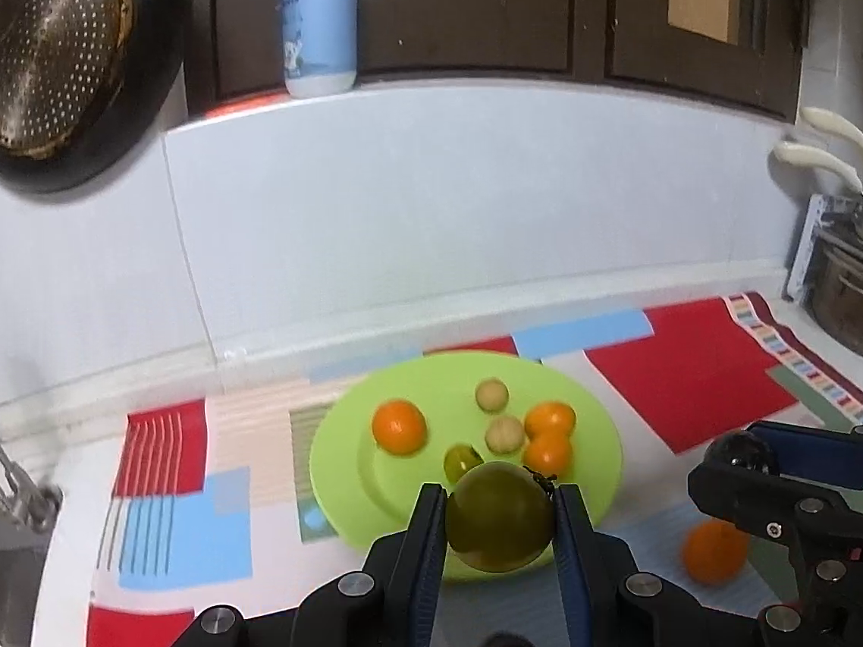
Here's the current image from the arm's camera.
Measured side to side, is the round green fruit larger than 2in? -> No
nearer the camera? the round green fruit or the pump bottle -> round green fruit
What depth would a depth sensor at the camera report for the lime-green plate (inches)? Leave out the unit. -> 12.1
